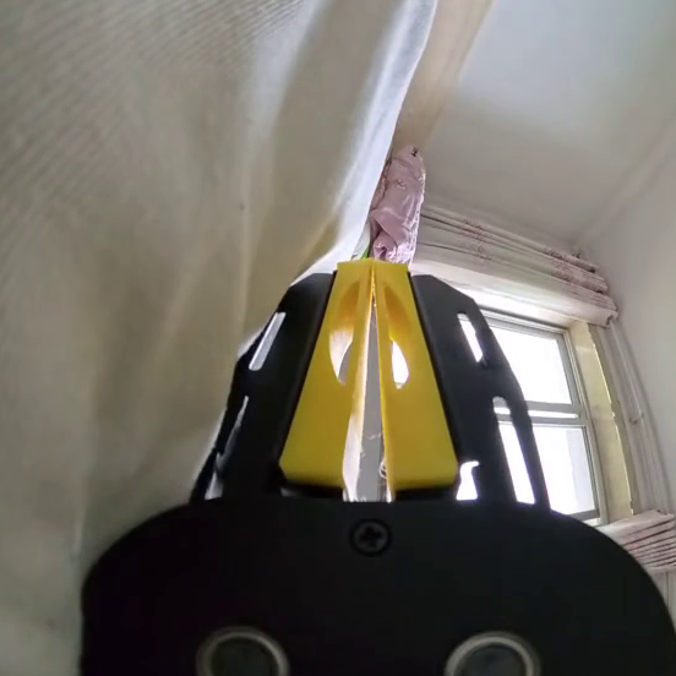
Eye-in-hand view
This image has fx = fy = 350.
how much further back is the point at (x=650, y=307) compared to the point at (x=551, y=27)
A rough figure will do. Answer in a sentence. The distance from the camera to the point at (x=650, y=307) exceeds that to the point at (x=551, y=27) by 1.1 m.
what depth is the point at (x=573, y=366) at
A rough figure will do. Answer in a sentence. The point at (x=573, y=366) is at a depth of 3.4 m.
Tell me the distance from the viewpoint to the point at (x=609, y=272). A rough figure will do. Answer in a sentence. The range from the camera to the point at (x=609, y=272) is 3.2 m.
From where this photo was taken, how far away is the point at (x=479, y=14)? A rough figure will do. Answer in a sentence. The point at (x=479, y=14) lies at roughly 1.6 m from the camera.
